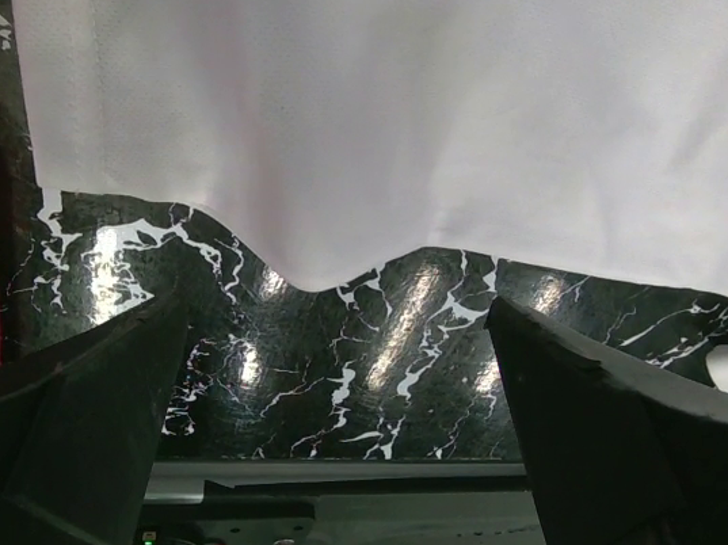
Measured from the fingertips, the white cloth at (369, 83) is 6.7 centimetres away.
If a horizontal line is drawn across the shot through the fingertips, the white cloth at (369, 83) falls above it.
